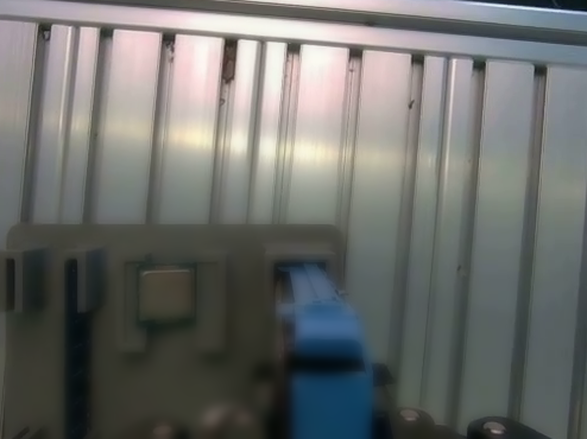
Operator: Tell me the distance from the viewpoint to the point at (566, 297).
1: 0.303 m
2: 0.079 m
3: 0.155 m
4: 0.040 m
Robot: 1: 0.303 m
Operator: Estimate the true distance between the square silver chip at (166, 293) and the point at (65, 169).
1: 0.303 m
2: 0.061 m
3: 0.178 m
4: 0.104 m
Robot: 4: 0.104 m
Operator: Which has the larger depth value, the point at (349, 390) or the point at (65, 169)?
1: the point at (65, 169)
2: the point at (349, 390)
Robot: 1: the point at (65, 169)
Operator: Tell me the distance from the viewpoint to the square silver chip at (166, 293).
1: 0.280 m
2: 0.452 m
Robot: 1: 0.280 m
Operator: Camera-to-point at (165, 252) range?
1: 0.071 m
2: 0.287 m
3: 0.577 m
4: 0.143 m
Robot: 2: 0.287 m
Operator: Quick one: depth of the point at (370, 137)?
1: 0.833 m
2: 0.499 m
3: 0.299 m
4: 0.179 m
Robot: 3: 0.299 m
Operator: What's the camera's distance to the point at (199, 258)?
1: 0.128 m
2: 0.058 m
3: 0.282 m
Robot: 3: 0.282 m
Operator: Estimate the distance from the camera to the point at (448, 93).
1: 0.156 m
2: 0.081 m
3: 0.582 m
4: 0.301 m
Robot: 4: 0.301 m
